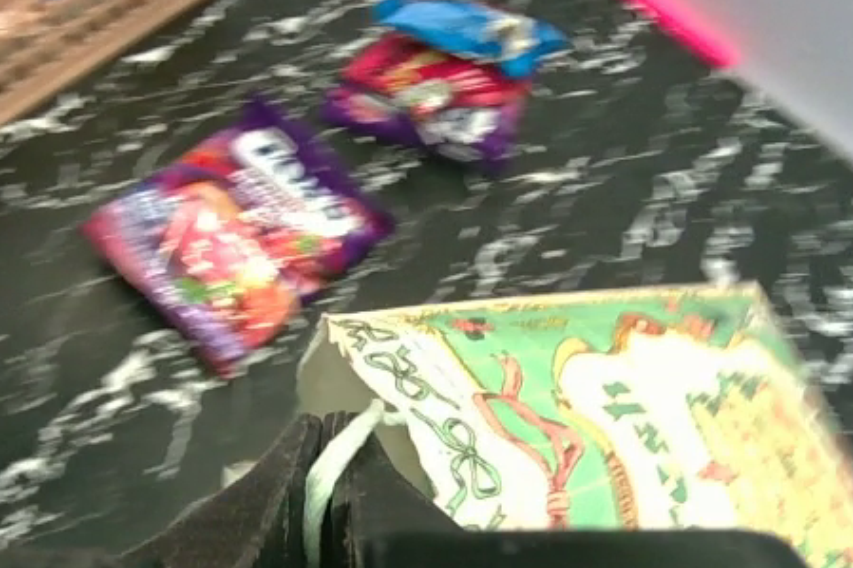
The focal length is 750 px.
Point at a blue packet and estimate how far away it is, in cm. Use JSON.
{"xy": [460, 25], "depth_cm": 49.0}
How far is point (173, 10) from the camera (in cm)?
55.7
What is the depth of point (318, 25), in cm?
57.5
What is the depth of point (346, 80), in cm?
52.2
